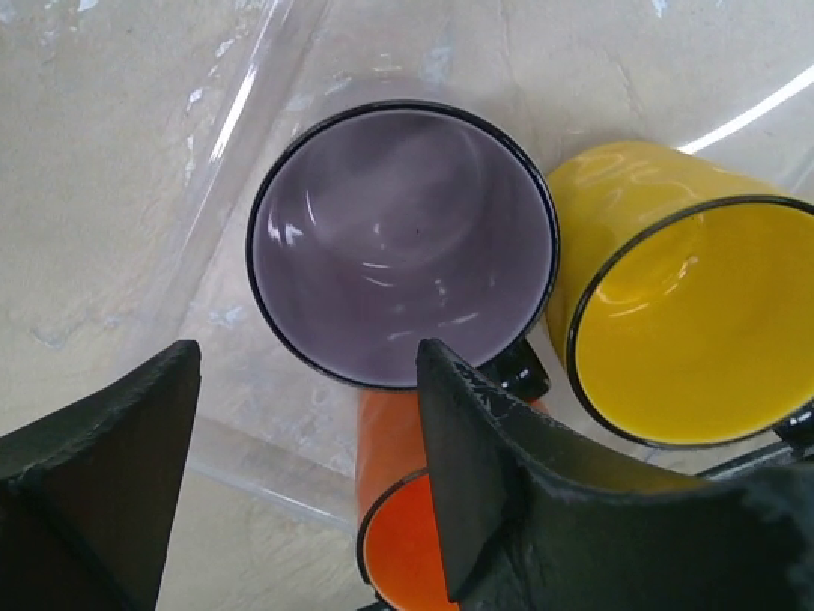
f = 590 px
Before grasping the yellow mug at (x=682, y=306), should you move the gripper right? yes
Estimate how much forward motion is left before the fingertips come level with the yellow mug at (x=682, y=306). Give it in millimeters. around 62 mm
